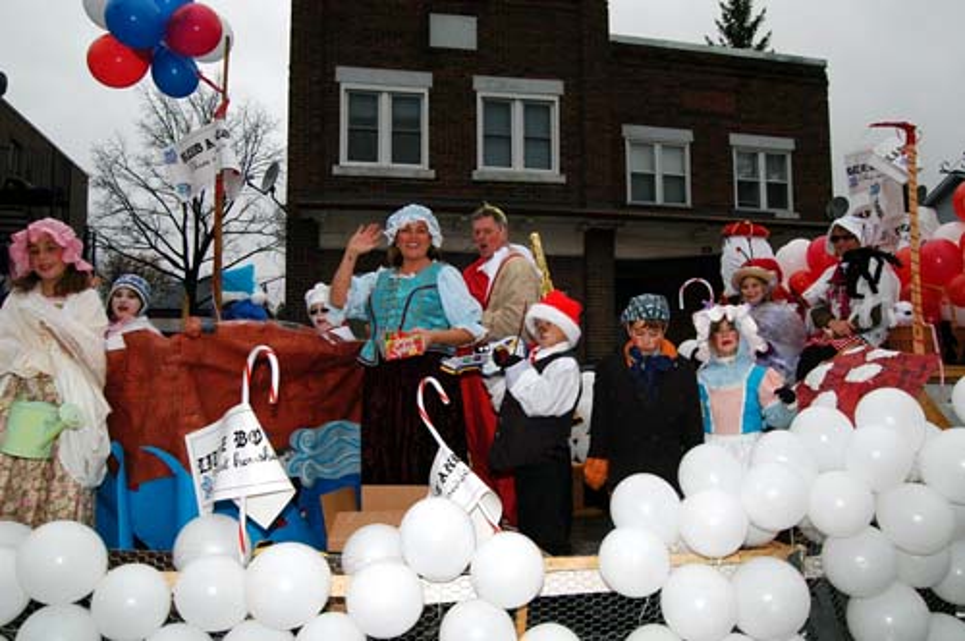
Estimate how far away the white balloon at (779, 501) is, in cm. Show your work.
Endpoints: (739, 496), (809, 496)
Actual size ≈ 26.9 cm
Size in the image = 809 - 739 = 70 px
Focal length ≈ 800 px
Depth = focal length × actual size / size in the image = 800 × 26.9 / 70 = 307.4 cm
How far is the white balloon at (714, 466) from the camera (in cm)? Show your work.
Endpoints: (678, 470), (743, 470)
Actual size ≈ 26.7 cm
Size in the image = 743 - 678 = 65 px
Depth = focal length × actual size / size in the image = 800 × 26.7 / 65 = 328.6 cm
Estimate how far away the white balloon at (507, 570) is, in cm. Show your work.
Endpoints: (507, 531), (507, 609)
Actual size ≈ 27.0 cm
Size in the image = 609 - 531 = 78 px
Depth = focal length × actual size / size in the image = 800 × 27.0 / 78 = 276.9 cm
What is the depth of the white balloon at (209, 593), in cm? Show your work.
Endpoints: (209, 556), (209, 632)
Actual size ≈ 26.4 cm
Size in the image = 632 - 556 = 76 px
Depth = focal length × actual size / size in the image = 800 × 26.4 / 76 = 277.9 cm
